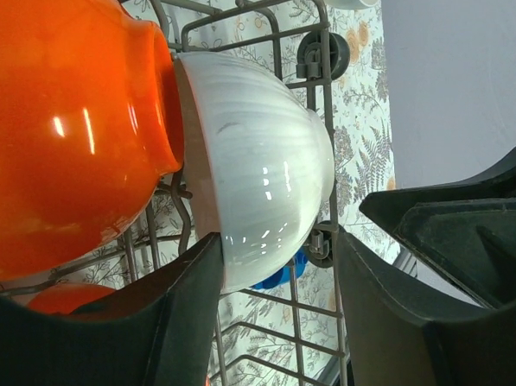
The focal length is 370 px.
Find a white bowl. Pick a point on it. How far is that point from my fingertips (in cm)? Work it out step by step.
Where the fingertips would meet: pixel (281, 235), depth ≈ 14.9 cm
White bowl: pixel (258, 156), depth ≈ 14.2 cm
Ahead = object depth − fingertip depth = 14.2 − 14.9 = -0.7 cm
Right of the fingertips ≈ -0.9 cm
Down from the fingertips ≈ -3.1 cm
Distance = √(ahead² + right² + down²) = √((-0.7)² + (-0.9)² + (-3.1)²) = 3.3 cm
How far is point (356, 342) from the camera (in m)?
0.10
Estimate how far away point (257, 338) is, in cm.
32.3
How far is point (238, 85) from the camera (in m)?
0.15
